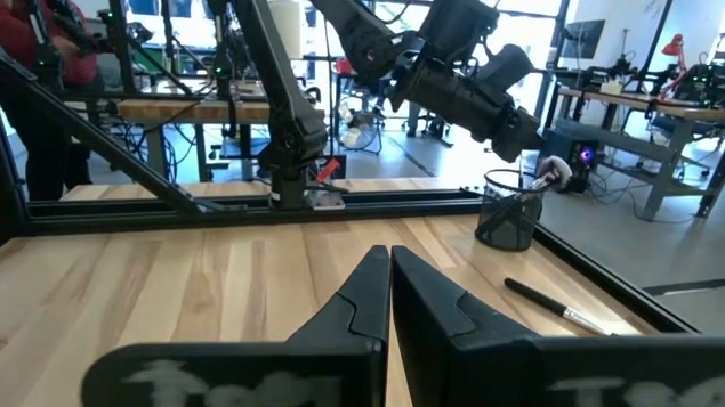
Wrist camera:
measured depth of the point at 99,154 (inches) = 18
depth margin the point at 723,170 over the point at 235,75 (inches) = 51
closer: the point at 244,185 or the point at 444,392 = point at 444,392
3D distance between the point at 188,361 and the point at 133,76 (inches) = 68
